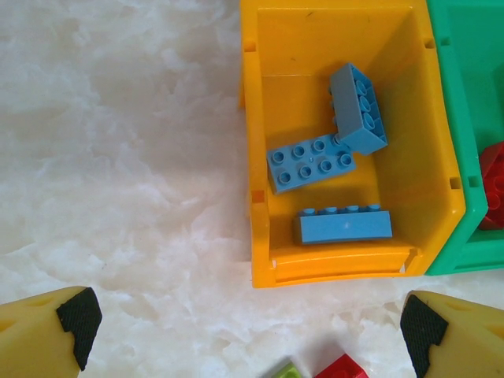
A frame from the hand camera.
Prompt: Which side should I shove the red lego located at [492, 157] from, left or right, so it slides out of the frame across the closer side edge?
Response: left

Prompt: To bring the blue brick located at [361, 130] into the middle of the view after focusing on the red lego located at [492, 157], should I tell the operator to pan left or right?
Response: left

Prompt: Pushed sideways the long way to the frame's border, which border does the blue brick located at [361, 130] hit, right or left?
Response: left

